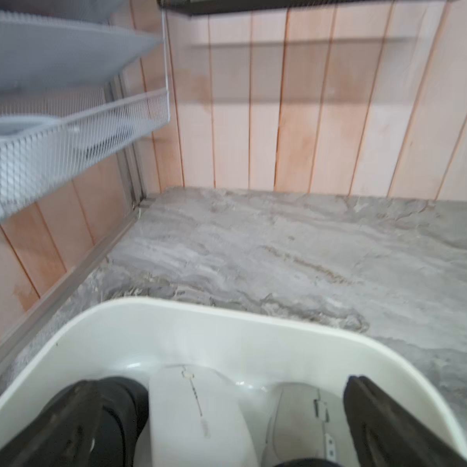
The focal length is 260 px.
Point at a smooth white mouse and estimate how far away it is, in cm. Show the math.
Pixel: (198, 425)
Endpoints: (150, 416), (243, 416)
Size in the image = 243 - 150 = 93 px
Physical size ≈ 5.7 cm
Depth = focal length × physical size / size in the image = 260 × 5.7 / 93 = 15.9 cm
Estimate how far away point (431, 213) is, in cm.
41.0
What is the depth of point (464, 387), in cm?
20.7
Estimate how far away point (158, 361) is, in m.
0.241
